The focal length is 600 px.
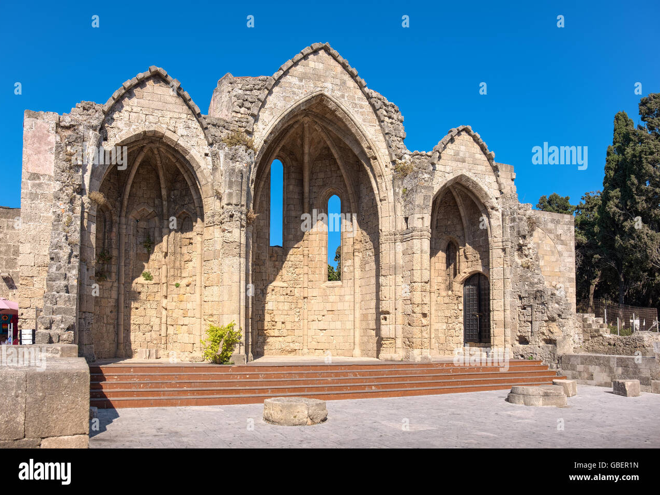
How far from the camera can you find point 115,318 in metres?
16.2

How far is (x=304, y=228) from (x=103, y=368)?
920cm

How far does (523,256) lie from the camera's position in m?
18.5

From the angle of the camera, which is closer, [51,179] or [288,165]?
[51,179]

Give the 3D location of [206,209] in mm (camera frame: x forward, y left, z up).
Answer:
(15415, 3179, 982)

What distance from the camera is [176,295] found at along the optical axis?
55.0 ft

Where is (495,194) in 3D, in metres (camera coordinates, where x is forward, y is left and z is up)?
(18.89, -5.25, 1.69)

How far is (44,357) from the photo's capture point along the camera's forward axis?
7.93 meters

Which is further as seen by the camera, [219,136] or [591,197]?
[591,197]

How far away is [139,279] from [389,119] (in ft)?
28.4

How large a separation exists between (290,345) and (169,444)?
12.2 metres

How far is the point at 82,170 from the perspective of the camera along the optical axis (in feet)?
44.7

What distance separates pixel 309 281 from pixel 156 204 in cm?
536

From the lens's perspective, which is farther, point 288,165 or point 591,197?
point 591,197

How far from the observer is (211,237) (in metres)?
15.3

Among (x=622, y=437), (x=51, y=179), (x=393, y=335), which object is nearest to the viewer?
(x=622, y=437)

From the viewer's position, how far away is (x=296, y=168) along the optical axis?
19.7m

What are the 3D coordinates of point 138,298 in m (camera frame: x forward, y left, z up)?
(16.66, 5.36, -1.42)

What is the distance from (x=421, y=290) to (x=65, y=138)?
32.2ft

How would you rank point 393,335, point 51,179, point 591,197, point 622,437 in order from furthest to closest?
point 591,197, point 393,335, point 51,179, point 622,437

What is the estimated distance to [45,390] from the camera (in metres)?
5.15

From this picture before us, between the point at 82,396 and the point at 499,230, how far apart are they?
614 inches

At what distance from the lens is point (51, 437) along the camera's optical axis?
515cm
